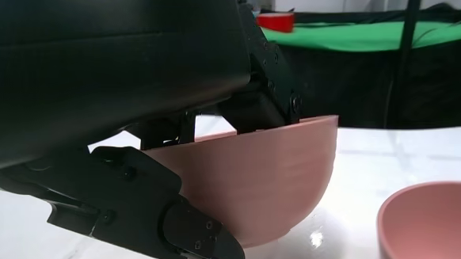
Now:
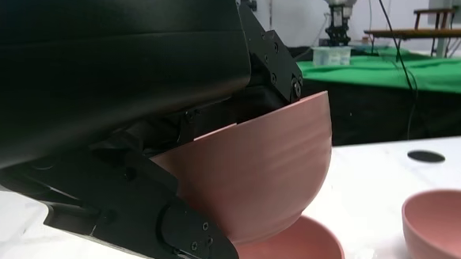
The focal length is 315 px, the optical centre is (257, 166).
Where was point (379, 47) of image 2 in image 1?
out of view
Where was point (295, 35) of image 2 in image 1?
out of view
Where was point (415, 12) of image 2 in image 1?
out of view
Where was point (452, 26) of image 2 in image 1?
out of view
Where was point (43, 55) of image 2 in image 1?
on the gripper
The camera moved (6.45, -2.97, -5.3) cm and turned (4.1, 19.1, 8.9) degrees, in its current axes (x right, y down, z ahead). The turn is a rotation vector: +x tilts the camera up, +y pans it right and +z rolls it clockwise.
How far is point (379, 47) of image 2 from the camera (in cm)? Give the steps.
In image 1: out of view, so can't triangulate
Depth ≈ 131.0 cm
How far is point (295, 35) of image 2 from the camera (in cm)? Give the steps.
In image 1: out of view, so can't triangulate
Depth ≈ 186.1 cm
